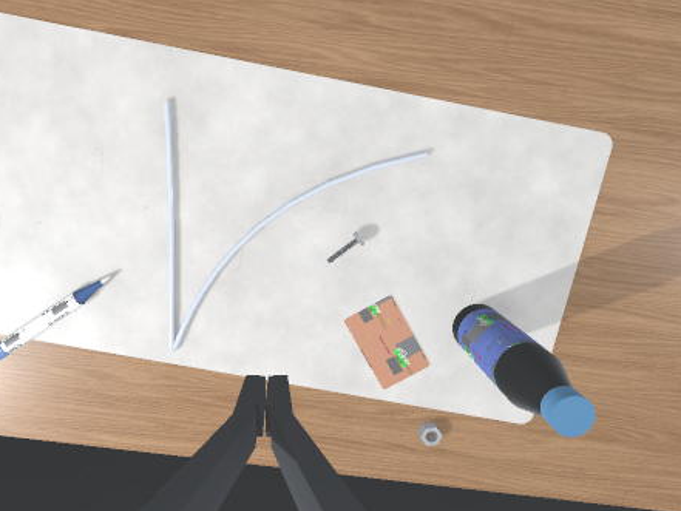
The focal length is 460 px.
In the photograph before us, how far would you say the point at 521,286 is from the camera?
18.92 inches

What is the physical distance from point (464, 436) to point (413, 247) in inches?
8.30

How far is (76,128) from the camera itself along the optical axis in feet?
1.29

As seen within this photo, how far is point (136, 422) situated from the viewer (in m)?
0.47

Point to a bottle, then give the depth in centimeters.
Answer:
(522, 369), 36.7 centimeters

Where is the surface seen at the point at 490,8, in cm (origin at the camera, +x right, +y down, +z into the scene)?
(13.4, -22.4, 41.5)

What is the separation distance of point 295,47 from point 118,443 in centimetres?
43.6

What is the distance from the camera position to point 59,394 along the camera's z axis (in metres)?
0.45

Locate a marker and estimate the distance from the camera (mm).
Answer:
[44,320], 413 mm

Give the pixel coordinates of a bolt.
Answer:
(346, 247)

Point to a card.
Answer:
(386, 341)

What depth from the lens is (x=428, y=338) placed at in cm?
48.2

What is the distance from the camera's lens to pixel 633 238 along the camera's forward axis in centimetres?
48.4

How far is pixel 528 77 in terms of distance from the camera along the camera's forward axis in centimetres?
43.4

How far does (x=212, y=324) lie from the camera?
451mm

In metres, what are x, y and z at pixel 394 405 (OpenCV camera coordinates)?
(0.053, 0.153, 0.496)

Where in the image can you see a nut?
[433,437]

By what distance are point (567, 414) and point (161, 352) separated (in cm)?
35.0
